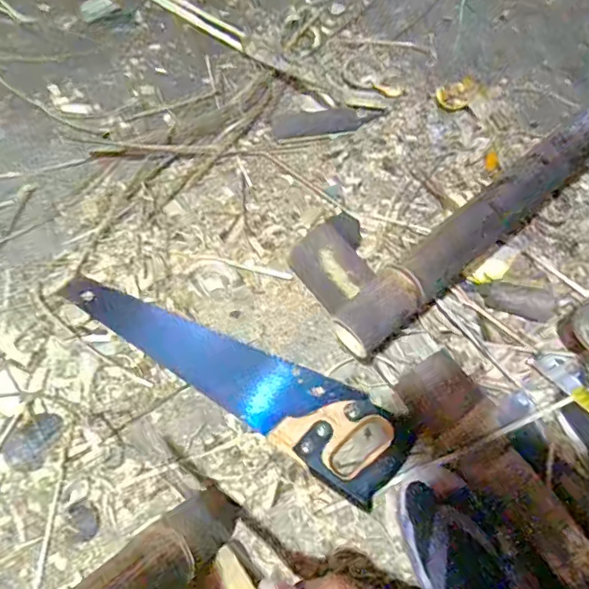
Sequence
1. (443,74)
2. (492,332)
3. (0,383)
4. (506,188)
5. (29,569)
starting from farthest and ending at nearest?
(443,74)
(506,188)
(492,332)
(0,383)
(29,569)

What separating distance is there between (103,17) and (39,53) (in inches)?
4.99

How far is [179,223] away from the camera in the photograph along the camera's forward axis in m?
0.718

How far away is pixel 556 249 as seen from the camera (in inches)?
28.84

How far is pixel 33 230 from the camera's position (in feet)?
2.285

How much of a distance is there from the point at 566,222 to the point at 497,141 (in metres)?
0.164

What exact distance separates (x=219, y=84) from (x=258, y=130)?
0.360ft

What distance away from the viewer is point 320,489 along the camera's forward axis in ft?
1.914

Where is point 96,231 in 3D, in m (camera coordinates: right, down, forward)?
(-0.263, -0.083, 0.692)

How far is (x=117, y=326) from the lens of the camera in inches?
25.29

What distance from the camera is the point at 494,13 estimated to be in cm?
92.0

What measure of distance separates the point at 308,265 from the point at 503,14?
0.622 m

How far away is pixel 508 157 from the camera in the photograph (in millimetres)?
794

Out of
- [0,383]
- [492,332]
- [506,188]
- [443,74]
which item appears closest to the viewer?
[0,383]

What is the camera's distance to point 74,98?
2.610 ft

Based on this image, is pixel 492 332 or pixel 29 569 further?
pixel 492 332

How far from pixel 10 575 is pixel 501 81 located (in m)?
0.964

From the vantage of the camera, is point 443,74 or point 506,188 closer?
point 506,188

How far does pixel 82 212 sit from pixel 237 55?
14.54 inches

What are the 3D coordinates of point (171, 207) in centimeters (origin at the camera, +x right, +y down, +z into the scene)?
(-17.3, -12.2, 72.9)

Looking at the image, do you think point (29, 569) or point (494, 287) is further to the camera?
point (494, 287)

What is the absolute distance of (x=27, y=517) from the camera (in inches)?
21.80

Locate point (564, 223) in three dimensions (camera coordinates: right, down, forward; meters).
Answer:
(0.392, -0.104, 0.754)
